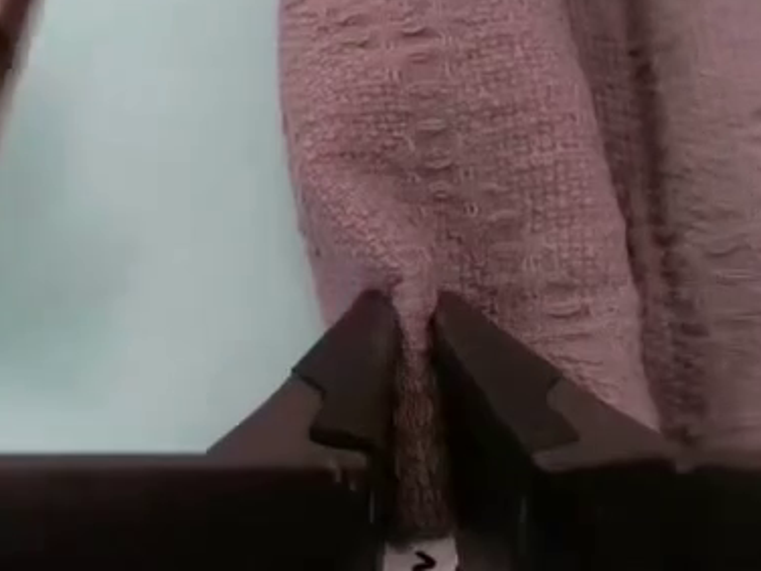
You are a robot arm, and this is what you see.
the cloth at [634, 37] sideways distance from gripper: 5.3 centimeters to the right.
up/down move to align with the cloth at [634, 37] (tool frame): 4.1 centimeters up.
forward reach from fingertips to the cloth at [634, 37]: 4.9 centimeters.
